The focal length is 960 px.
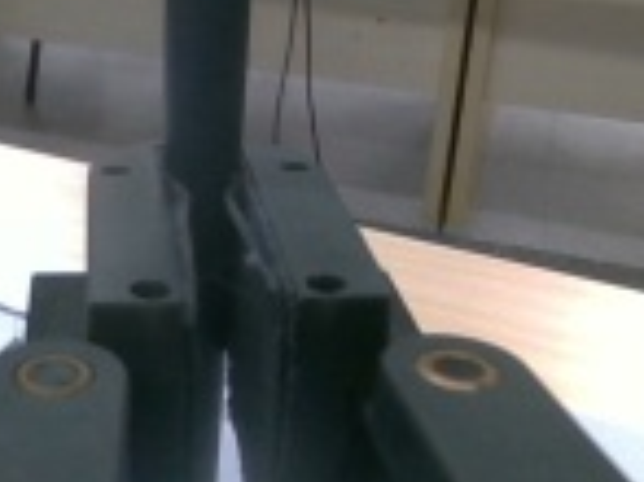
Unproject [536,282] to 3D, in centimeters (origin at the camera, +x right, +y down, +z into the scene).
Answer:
(8.2, 1.6, 40.8)

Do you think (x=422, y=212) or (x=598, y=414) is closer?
(x=598, y=414)

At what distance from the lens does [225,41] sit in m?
0.093

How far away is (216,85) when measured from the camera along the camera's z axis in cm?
9.4

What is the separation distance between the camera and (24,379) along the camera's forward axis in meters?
0.067

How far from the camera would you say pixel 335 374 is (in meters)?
0.080

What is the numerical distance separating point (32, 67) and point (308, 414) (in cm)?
205.3

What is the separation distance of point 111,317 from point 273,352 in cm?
1.4

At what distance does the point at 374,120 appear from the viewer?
5.386 feet

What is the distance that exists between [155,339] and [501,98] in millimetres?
1468

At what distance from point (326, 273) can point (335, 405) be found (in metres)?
0.011

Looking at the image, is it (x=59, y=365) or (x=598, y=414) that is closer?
(x=59, y=365)

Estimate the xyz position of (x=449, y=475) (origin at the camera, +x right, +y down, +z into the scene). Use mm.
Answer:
(7, 14, 64)

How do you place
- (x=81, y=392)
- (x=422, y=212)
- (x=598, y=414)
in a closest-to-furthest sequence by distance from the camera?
(x=81, y=392) → (x=598, y=414) → (x=422, y=212)

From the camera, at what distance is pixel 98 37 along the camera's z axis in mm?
1621

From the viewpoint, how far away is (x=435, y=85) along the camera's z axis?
150.7cm

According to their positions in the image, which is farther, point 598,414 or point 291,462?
point 598,414

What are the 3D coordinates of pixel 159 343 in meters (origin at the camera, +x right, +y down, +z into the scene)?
(-0.013, 0.008, 0.077)

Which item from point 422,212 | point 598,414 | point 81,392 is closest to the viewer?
point 81,392

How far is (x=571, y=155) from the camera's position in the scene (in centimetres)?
184.5

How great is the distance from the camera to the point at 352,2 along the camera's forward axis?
1.465 m

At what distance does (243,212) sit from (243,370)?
15 millimetres
